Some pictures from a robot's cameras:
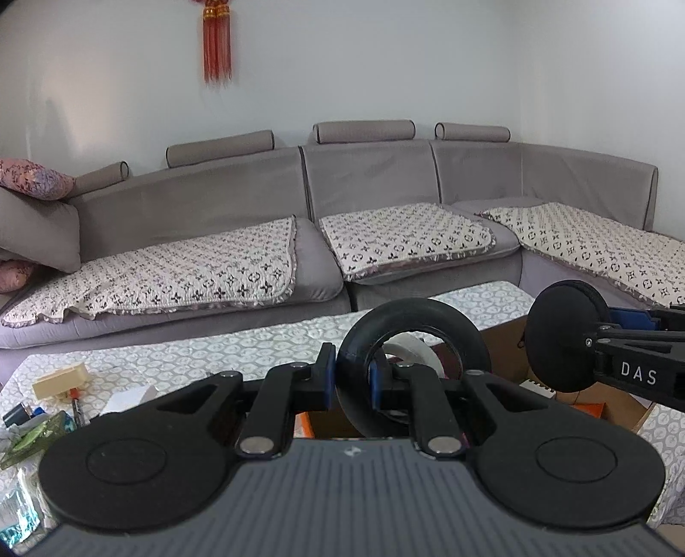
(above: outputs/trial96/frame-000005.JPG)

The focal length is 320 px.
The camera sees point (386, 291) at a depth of 80.8 centimetres.
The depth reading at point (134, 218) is 105.3 centimetres.
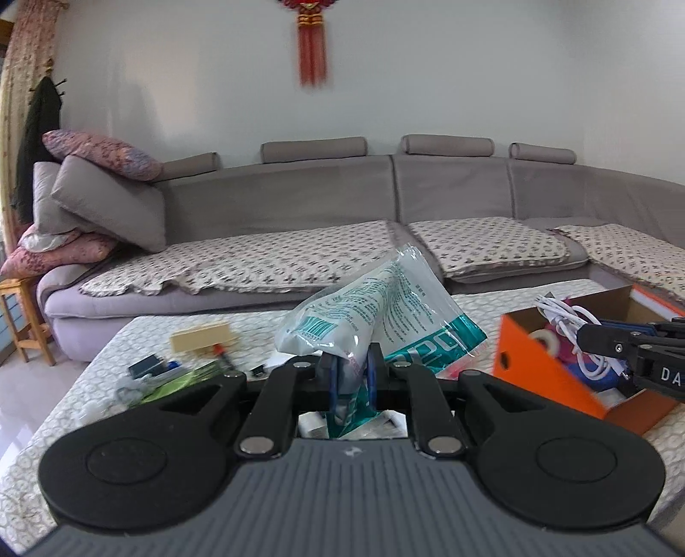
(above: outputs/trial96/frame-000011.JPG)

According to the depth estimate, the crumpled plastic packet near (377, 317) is 13.3 centimetres from the camera.
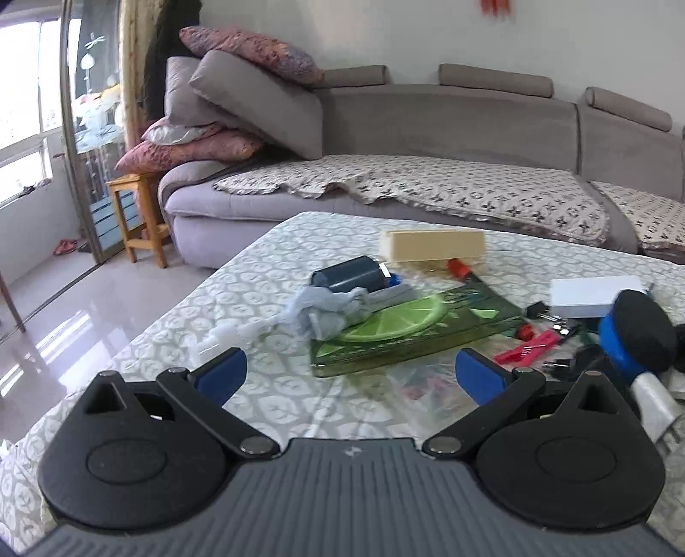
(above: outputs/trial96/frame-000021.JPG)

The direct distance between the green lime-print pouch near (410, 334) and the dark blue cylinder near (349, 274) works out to 6.6 centimetres.
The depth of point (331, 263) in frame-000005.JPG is 80.7 centimetres.
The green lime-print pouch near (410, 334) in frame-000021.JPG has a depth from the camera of 17.2 centimetres.
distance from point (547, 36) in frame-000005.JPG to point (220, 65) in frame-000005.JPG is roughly 160.2 centimetres
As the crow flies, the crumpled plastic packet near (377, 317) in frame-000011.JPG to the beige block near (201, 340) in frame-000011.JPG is 31.6 centimetres.
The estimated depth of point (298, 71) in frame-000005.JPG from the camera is 111.3 centimetres.
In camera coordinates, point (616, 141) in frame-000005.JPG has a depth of 97.6 centimetres.
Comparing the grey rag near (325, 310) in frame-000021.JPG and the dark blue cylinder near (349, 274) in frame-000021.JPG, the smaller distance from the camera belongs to the grey rag.
